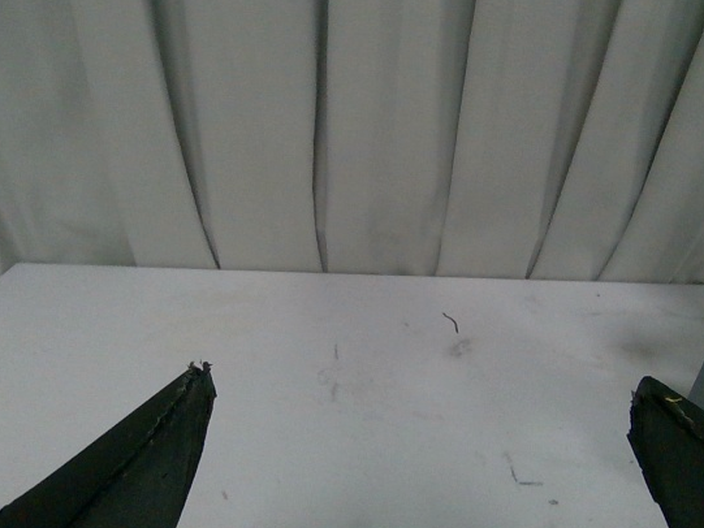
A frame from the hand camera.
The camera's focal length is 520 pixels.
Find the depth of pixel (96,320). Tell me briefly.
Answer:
About 538 mm from the camera.
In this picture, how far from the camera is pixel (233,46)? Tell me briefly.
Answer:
Maybe 453 mm.
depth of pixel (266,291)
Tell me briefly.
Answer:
Looks like 580 mm.
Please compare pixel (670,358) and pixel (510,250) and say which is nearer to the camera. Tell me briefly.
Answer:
The nearer one is pixel (670,358).
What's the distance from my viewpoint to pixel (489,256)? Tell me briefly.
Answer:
The camera is 590 mm from pixel (489,256).
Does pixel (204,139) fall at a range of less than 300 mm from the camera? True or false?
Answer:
false
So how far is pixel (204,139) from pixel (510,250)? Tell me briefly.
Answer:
Close to 347 mm.
